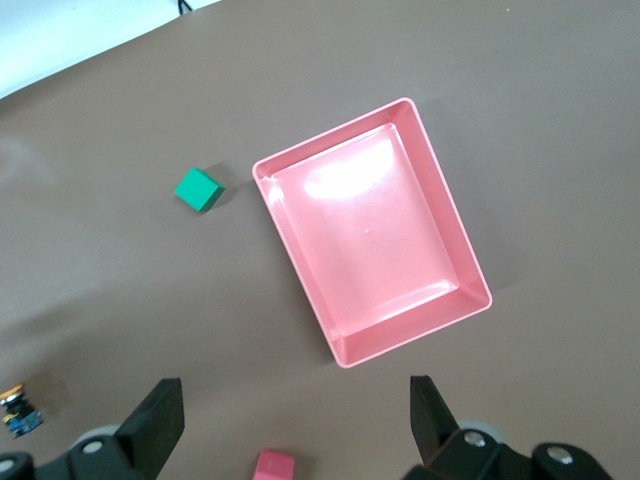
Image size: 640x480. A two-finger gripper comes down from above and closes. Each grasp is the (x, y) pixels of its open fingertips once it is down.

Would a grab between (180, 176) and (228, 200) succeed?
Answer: Yes

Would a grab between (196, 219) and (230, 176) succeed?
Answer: Yes

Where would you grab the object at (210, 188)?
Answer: [[181, 206], [226, 173]]

